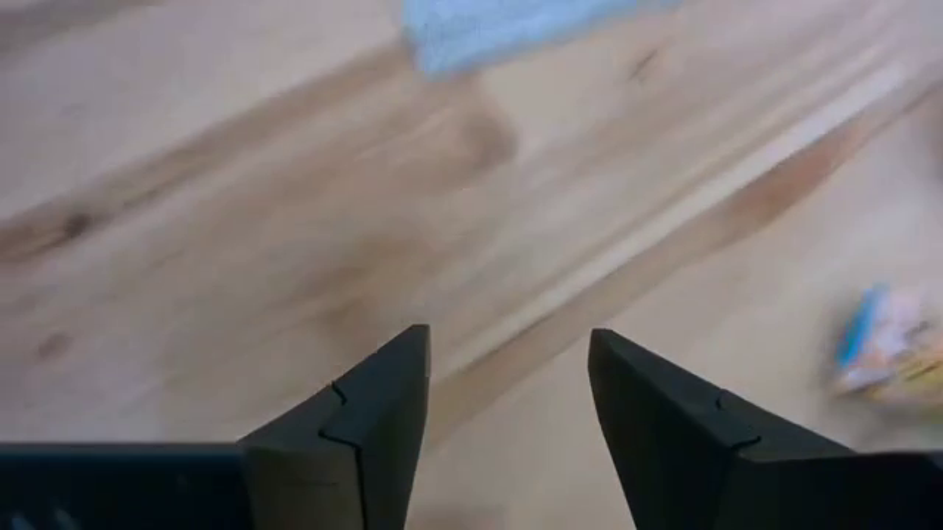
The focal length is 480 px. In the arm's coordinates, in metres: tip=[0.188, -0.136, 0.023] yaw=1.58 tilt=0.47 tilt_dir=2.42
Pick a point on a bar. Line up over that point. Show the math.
Bar: pixel (884, 339)
Going straight down, the gripper lands at: (478, 335)
Offset right in the image ≈ 0.154 m
Offset up in the image ≈ -0.007 m
Image right, in the arm's axes = (cos(yaw), sin(yaw)) = (cos(1.58), sin(1.58)) = (-0.009, 1.000)
Image up, in the arm's axes = (-sin(yaw), cos(yaw)) = (-1.000, -0.009)
Move = offset right * image right + offset up * image up = 0.154 * (-0.009, 1.000) + (-0.007) * (-1.000, -0.009) = (0.006, 0.154) m
New position = tip + move = (0.188, -0.136) + (0.006, 0.154) = (0.194, 0.018) m
Distance to move = sqrt(0.006^2 + 0.154^2) = 0.154 m
Lined up before the move (within 0.02 m)? 0.154 >= 0.02, so no
